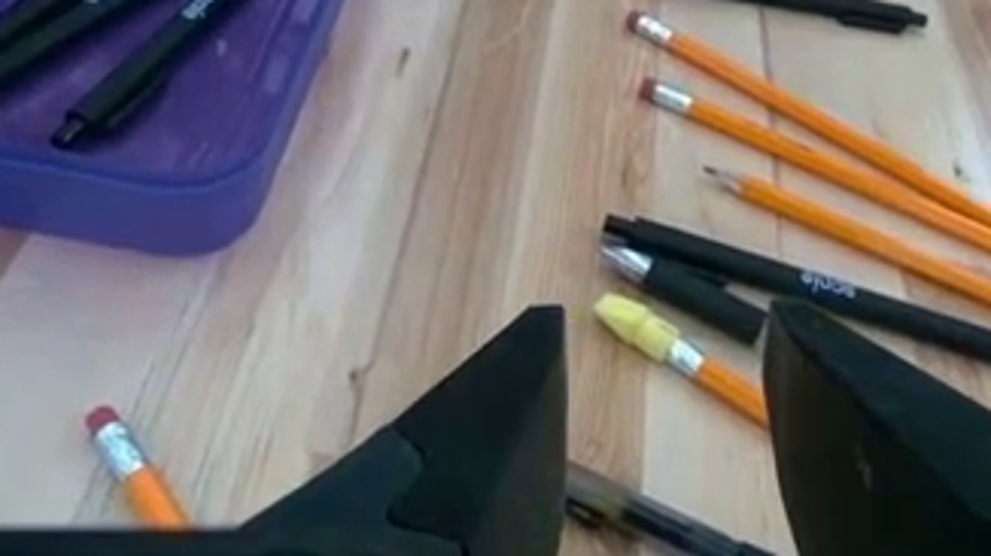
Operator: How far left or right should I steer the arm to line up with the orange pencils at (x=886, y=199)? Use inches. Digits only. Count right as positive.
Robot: 3.8
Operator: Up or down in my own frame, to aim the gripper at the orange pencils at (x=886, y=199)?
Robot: down
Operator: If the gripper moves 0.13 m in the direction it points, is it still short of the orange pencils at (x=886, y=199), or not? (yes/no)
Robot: Yes.
